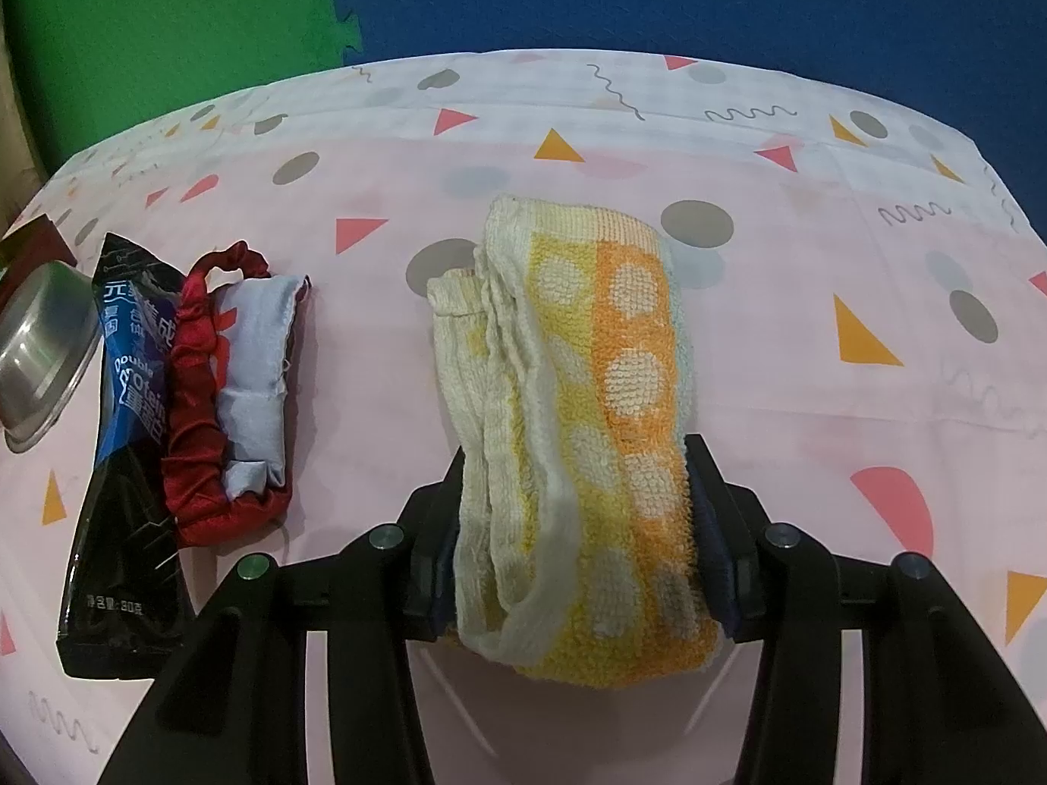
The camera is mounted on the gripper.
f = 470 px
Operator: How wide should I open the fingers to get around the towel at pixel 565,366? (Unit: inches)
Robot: 2.0 in.
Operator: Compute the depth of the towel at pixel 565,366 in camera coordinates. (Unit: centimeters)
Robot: 10.3 cm.
